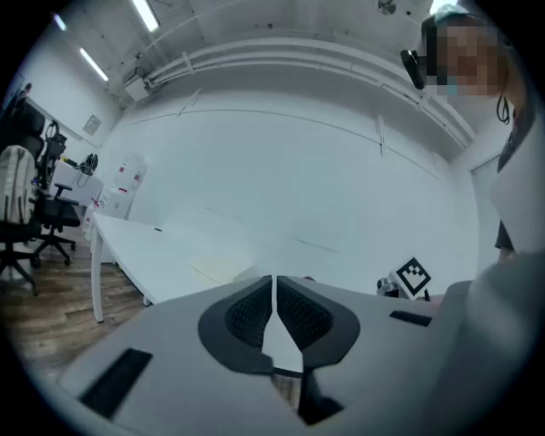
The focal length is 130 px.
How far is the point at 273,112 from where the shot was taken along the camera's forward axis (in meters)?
1.162

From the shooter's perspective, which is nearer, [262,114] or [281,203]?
[281,203]

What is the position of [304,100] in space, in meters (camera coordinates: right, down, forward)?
(0.374, -1.379, 1.198)

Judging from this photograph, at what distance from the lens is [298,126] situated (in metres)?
1.094

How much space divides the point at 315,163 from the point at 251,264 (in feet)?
3.022

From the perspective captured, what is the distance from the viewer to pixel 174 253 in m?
0.664

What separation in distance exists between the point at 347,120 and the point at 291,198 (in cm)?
116.4

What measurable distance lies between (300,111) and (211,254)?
1.620 m

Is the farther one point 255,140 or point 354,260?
point 255,140

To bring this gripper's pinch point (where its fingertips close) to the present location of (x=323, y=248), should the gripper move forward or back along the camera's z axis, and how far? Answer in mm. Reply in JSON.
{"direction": "forward", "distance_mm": 725}

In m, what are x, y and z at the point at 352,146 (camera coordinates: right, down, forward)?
(0.757, -0.670, 1.012)

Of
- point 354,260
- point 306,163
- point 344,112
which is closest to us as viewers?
point 354,260

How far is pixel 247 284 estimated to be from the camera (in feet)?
0.302

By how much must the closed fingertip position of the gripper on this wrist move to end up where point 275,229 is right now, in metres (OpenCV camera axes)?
(0.010, 0.037, 0.778)

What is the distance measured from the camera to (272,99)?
123.1 cm

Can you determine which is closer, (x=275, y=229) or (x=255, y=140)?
(x=275, y=229)

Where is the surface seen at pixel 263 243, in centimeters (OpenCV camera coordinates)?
(-6.5, 18.4, 87.2)

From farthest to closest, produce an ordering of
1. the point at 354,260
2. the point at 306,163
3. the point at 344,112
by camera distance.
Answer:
the point at 344,112 → the point at 306,163 → the point at 354,260

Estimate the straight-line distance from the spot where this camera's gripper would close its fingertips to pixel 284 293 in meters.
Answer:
0.020

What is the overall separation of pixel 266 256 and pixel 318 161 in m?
0.856

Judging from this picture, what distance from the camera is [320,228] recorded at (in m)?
0.866

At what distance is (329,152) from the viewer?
1003mm

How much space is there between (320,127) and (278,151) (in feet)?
1.743

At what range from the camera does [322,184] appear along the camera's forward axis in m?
0.940

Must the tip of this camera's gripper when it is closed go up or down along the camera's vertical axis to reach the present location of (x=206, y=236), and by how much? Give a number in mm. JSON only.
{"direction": "down", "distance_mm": 97}

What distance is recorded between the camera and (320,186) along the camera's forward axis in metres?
0.937

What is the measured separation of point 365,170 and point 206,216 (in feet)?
4.569
